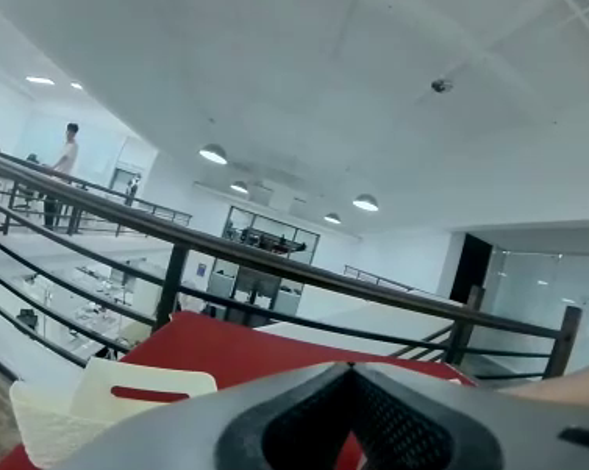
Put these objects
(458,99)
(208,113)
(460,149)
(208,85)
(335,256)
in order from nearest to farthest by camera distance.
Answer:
(458,99) < (460,149) < (208,85) < (208,113) < (335,256)

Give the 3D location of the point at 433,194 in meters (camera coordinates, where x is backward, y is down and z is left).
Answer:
(-3.899, -0.802, -2.582)

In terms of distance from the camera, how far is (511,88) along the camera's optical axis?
1.744 meters

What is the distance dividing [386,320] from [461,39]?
3173 millimetres

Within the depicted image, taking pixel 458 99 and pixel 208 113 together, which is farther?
pixel 208 113

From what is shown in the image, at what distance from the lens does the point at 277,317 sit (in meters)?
0.987

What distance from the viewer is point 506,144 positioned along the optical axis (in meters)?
2.380

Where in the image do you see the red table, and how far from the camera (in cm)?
(219, 344), 65.7 cm

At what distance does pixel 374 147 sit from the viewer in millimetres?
4129

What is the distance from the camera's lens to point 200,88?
4.109 metres

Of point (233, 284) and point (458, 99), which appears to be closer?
point (458, 99)

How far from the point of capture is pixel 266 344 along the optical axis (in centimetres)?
74.8

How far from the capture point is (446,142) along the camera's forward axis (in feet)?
10.432

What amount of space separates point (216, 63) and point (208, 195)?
3.814 meters

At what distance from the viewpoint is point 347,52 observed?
8.162ft

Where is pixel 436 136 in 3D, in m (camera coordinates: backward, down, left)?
(-3.148, -1.615, -2.188)

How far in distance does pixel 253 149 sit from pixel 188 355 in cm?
585.6

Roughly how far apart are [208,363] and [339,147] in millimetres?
4668
